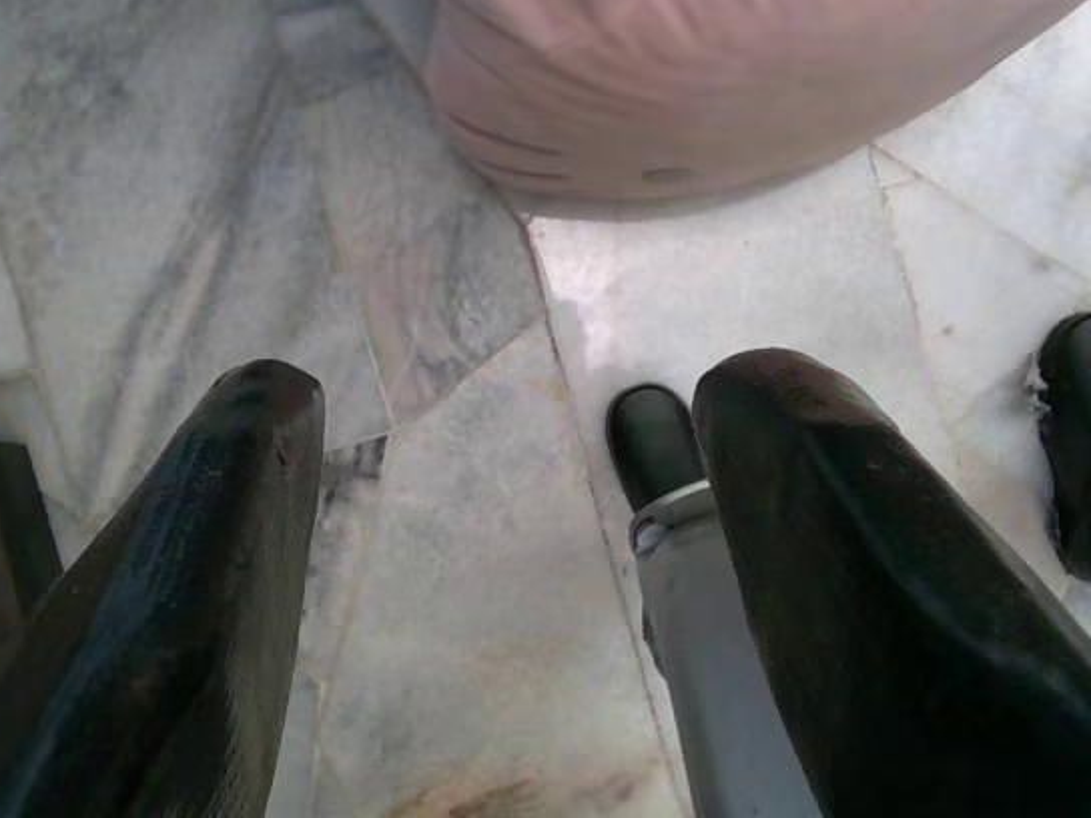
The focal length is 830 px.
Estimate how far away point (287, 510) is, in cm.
8.2
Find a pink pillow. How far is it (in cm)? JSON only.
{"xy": [731, 17], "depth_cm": 34.3}
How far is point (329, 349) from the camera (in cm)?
66.1
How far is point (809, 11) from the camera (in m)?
0.344
